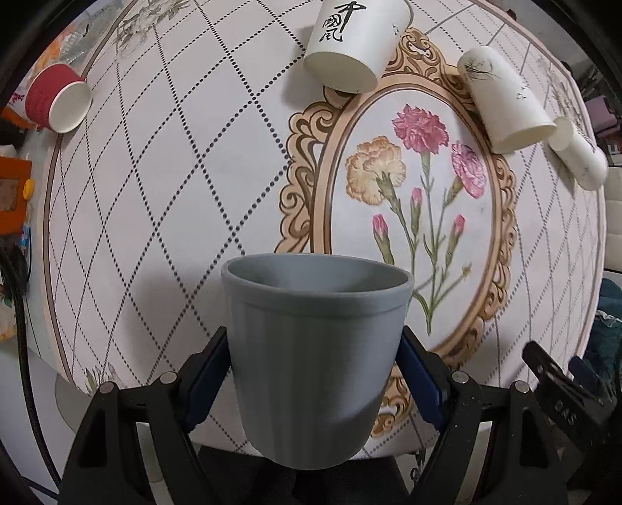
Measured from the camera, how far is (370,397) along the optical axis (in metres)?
0.087

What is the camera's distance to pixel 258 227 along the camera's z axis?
159 millimetres

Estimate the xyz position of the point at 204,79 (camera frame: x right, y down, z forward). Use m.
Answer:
(-0.090, -0.153, 0.140)

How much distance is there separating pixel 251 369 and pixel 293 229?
0.331 ft

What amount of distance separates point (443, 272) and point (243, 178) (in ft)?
0.538

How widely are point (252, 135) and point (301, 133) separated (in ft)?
0.115

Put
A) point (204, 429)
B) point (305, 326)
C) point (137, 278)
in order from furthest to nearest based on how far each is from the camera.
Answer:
point (204, 429), point (137, 278), point (305, 326)

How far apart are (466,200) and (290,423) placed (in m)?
0.194

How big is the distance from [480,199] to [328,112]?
143 mm

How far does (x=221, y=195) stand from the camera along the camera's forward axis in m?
0.155

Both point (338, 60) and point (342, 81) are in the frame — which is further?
point (342, 81)

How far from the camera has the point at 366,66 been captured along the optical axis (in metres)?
0.103

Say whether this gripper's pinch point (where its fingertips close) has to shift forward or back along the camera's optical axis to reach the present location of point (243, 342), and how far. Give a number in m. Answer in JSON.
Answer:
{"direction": "back", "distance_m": 0.049}

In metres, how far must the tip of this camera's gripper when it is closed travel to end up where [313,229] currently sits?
0.064

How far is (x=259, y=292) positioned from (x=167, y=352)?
162 mm

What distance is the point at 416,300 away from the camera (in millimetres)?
169

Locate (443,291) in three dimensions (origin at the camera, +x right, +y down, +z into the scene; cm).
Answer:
(10.3, 2.3, 16.8)

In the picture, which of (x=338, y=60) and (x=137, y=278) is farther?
(x=137, y=278)

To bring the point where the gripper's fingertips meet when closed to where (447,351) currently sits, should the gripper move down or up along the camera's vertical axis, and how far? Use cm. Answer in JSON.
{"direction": "down", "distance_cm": 4.4}

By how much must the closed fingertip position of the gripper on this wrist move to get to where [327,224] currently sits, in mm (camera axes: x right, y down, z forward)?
(10, -61, 29)

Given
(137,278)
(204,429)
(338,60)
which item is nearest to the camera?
(338,60)

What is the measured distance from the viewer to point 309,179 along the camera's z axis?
15.5 centimetres

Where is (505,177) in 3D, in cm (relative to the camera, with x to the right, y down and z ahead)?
(18.1, -8.0, 15.8)

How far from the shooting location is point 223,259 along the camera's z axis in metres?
0.161

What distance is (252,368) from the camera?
0.266 ft

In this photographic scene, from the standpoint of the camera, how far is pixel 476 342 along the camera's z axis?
0.177 metres
